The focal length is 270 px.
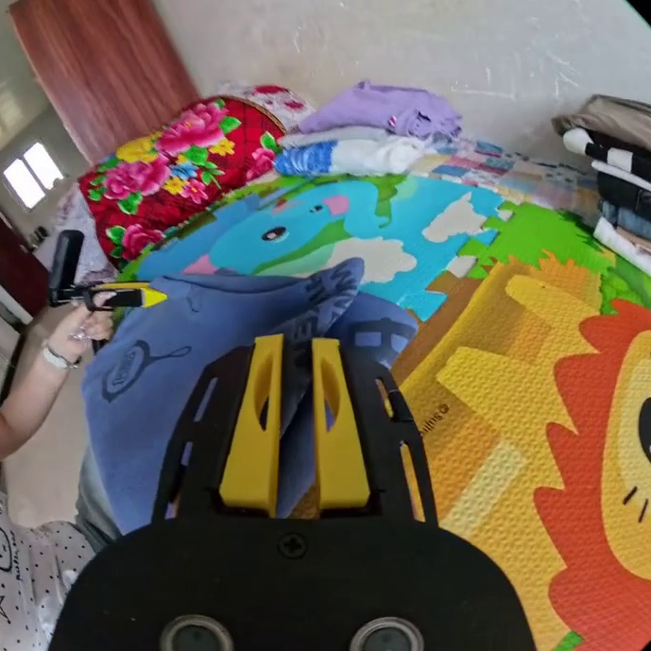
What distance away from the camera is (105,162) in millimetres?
653

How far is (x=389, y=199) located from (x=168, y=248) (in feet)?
1.714

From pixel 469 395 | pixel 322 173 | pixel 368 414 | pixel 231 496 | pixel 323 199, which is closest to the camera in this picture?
pixel 231 496

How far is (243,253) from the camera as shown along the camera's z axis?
45.1 cm

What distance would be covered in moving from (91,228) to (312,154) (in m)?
0.649

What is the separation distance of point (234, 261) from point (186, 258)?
160 millimetres

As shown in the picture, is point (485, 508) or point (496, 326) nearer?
point (485, 508)

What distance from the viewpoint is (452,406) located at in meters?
0.194

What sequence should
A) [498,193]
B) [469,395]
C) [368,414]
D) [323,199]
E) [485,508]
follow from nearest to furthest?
[368,414] → [485,508] → [469,395] → [498,193] → [323,199]

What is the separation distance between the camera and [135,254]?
600 mm

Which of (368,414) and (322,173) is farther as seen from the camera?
(322,173)

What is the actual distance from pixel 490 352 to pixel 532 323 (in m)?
0.062

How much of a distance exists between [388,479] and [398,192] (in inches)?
20.26

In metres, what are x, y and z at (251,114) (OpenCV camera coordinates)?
(-0.222, -0.706, 0.707)

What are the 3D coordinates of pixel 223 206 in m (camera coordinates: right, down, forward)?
(-0.277, -0.337, 0.667)

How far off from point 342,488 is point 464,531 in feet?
0.482

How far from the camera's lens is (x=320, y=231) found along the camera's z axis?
43.0 cm

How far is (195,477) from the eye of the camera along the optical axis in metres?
0.056

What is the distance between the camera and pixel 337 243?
39.3cm

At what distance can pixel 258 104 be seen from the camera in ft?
2.360

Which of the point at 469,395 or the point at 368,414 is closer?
the point at 368,414

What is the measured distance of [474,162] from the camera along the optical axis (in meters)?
0.532

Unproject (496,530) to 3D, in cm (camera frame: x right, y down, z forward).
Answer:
(11.9, 13.1, 12.3)
